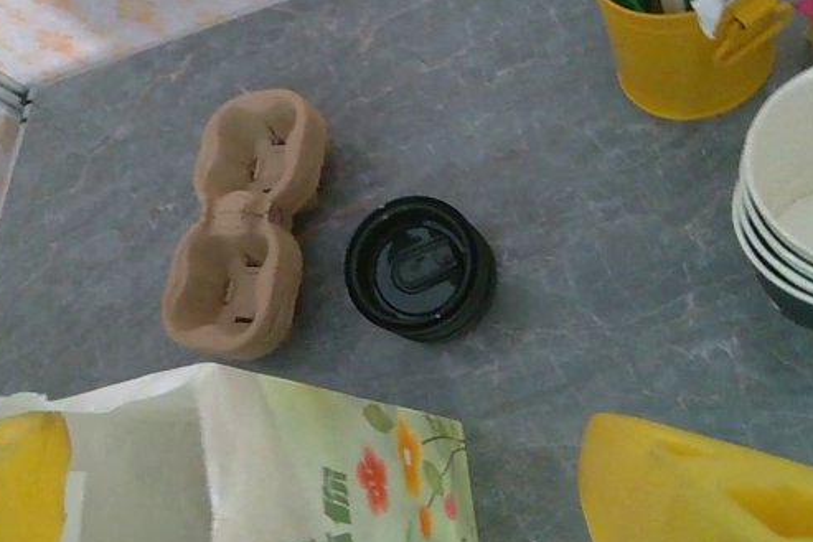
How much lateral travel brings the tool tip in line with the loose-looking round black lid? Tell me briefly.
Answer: Around 62 mm right.
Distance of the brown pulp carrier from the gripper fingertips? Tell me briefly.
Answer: Around 405 mm to the brown pulp carrier.
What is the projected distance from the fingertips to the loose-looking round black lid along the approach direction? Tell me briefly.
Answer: Close to 295 mm.
